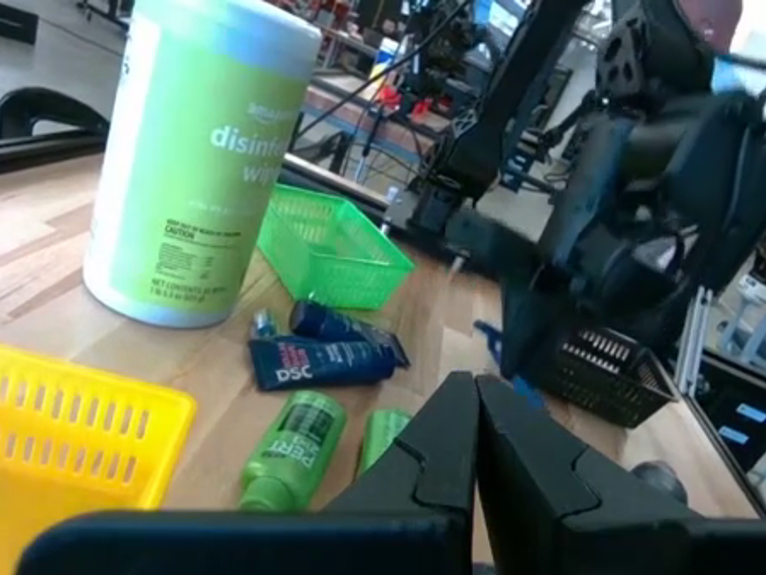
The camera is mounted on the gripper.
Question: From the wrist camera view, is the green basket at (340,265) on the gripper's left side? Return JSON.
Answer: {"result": true}

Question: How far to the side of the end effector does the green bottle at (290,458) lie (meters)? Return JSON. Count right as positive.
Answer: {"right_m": -0.080}

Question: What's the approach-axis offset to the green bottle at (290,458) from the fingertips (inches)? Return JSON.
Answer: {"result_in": 6.0}

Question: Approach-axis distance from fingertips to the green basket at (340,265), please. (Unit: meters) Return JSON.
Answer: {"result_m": 0.372}

